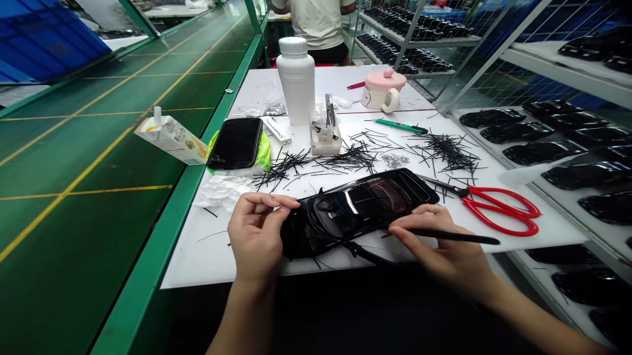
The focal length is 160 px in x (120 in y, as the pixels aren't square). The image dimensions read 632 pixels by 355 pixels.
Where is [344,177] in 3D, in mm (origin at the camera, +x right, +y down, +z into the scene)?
(41, 1, 292)

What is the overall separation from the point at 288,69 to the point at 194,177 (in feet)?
1.04

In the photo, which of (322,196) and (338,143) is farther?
(338,143)

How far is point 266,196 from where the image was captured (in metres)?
0.16

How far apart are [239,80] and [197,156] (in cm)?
50.7

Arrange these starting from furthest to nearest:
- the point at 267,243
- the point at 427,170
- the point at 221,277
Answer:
the point at 427,170, the point at 221,277, the point at 267,243

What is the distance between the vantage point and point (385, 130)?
0.38 metres

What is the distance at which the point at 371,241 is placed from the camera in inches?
8.91

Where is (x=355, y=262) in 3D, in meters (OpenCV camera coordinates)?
(0.045, 0.152, 0.209)

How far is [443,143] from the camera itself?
0.35 m

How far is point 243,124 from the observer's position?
34.2 centimetres

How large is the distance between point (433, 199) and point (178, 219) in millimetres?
400

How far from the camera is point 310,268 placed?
0.674 feet

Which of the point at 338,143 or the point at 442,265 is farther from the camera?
the point at 338,143

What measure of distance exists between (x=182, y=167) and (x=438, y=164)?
530mm

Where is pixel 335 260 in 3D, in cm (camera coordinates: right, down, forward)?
(1.7, 14.9, 21.1)

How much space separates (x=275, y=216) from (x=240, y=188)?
0.368ft

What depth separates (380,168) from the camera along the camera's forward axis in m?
0.31

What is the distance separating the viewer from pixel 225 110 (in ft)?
1.50

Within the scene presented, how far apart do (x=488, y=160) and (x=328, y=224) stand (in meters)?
0.38

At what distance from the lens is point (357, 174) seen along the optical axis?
0.974 ft

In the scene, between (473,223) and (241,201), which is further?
(473,223)

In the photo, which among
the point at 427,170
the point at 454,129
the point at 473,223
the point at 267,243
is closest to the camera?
the point at 267,243
